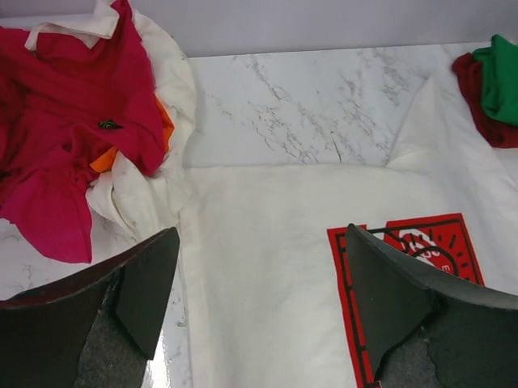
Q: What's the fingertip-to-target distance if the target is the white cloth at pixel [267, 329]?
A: ~33.0 cm
